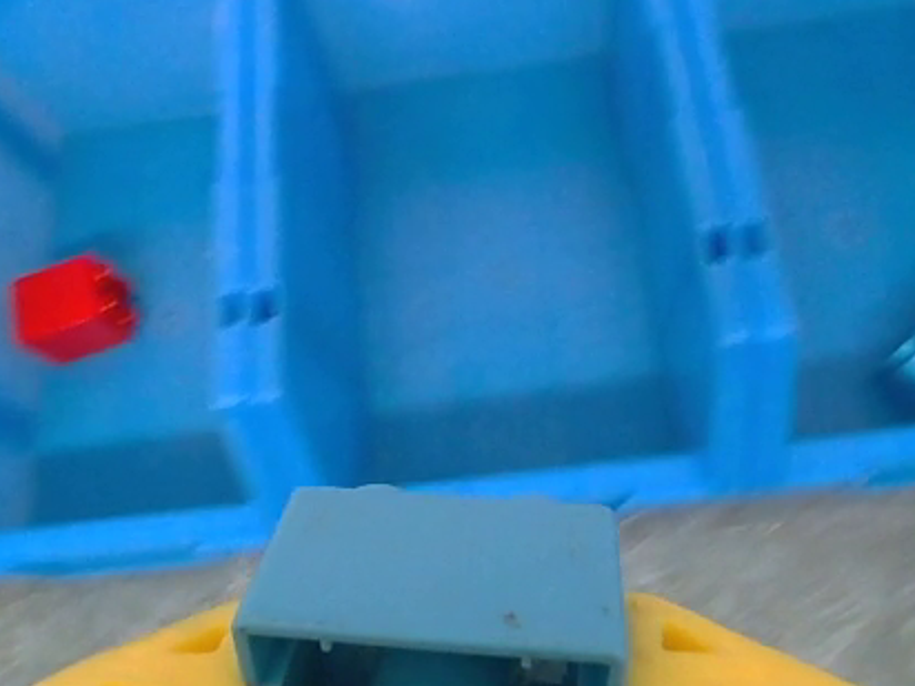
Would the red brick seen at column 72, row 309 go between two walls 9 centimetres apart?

yes

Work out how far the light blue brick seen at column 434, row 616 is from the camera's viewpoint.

7.0 centimetres

